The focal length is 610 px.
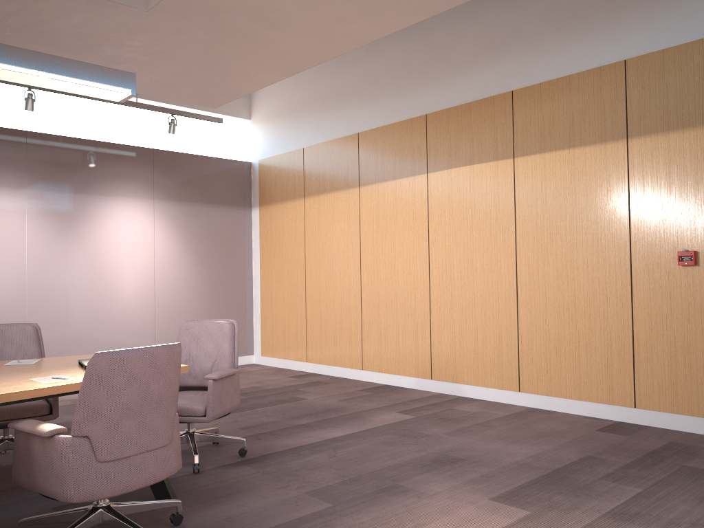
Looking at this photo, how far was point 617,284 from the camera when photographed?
16.9 feet

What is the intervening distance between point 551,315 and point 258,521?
3.48 m

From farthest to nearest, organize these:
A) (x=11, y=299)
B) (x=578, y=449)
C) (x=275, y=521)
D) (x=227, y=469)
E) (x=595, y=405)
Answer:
1. (x=11, y=299)
2. (x=595, y=405)
3. (x=578, y=449)
4. (x=227, y=469)
5. (x=275, y=521)

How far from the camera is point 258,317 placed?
9.08m

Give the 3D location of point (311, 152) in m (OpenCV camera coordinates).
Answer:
(-0.54, -1.49, 8.17)

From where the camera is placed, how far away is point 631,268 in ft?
16.7

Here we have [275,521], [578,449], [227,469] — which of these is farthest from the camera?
[578,449]

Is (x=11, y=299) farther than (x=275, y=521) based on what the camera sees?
Yes

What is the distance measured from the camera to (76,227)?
294 inches

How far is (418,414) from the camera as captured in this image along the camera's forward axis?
5.54m

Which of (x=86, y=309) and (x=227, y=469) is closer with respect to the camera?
(x=227, y=469)

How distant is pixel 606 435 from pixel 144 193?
6.22 meters

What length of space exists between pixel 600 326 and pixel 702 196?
4.33 ft

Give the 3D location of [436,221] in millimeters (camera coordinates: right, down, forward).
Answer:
(918, -457, 6589)

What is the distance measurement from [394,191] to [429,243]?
2.65ft

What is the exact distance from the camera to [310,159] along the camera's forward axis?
26.9ft

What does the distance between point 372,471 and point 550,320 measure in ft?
8.32

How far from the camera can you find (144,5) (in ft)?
13.7

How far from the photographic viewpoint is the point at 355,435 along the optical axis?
4.82m

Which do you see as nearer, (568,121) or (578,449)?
(578,449)

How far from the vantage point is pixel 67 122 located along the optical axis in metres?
7.76

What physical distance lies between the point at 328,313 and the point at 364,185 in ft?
5.66

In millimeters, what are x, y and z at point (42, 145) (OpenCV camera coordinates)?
(-3671, -1409, 7243)
